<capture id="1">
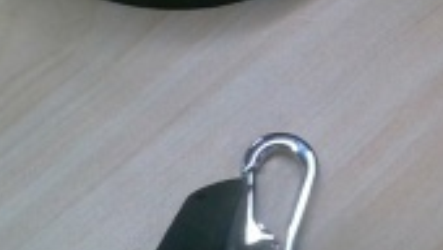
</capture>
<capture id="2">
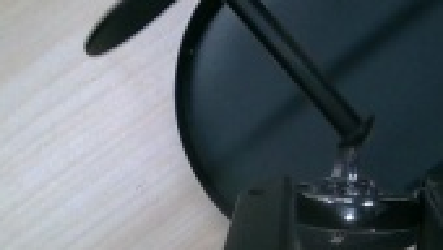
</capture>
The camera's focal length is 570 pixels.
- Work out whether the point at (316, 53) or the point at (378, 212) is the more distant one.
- the point at (316, 53)
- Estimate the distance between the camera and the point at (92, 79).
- ~285 millimetres
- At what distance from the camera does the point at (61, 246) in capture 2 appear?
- ~288 millimetres
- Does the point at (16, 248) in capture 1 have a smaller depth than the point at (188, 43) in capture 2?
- yes
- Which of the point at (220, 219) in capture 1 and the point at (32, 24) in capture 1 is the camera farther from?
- the point at (32, 24) in capture 1
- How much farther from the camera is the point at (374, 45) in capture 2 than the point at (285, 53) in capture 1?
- 89 millimetres
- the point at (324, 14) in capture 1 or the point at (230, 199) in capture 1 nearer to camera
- the point at (230, 199) in capture 1
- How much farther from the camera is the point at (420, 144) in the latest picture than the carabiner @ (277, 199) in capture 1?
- 105 millimetres
